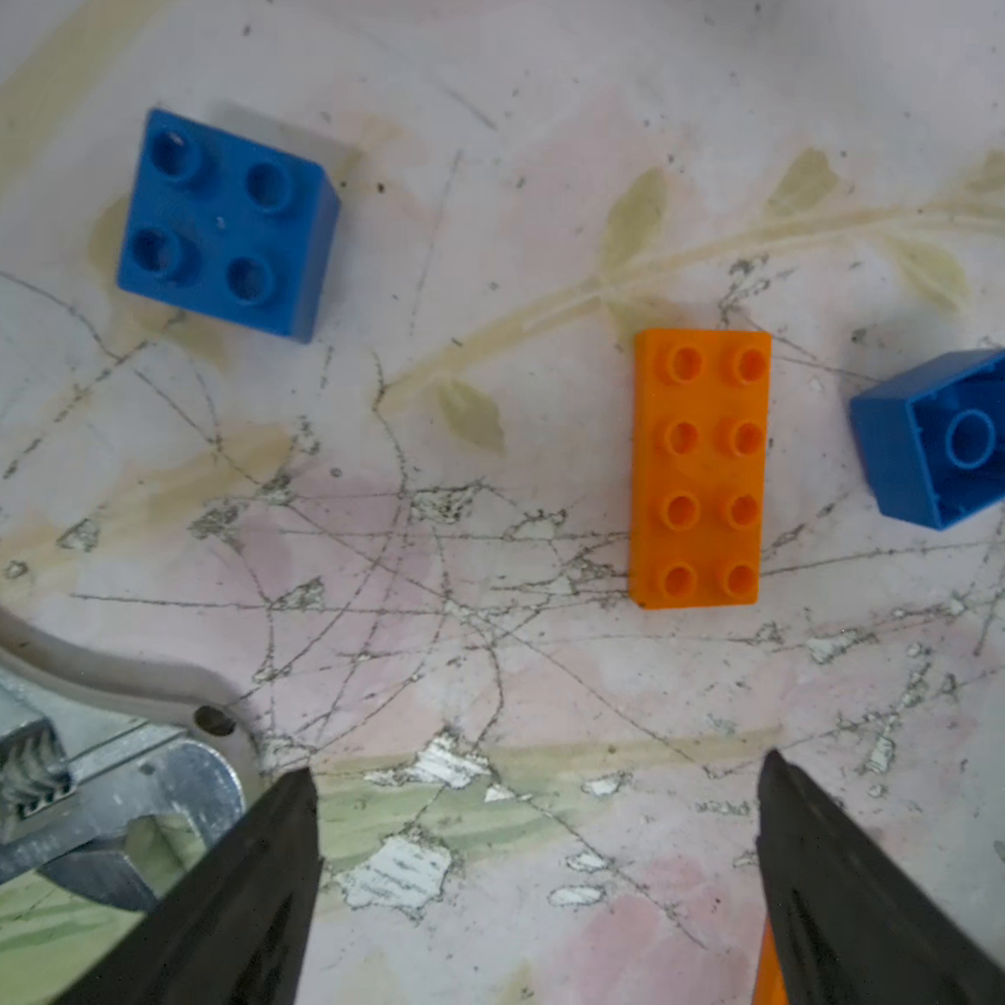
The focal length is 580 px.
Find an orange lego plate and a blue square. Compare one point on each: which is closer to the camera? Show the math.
Orange lego plate: at (704, 372), depth ≈ 13.6 cm
Blue square: at (235, 207), depth ≈ 10.8 cm
Depths: 10.8 < 13.6
Answer: blue square
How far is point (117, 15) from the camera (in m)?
0.12
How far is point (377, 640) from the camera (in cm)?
14.1
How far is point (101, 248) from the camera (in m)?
0.12
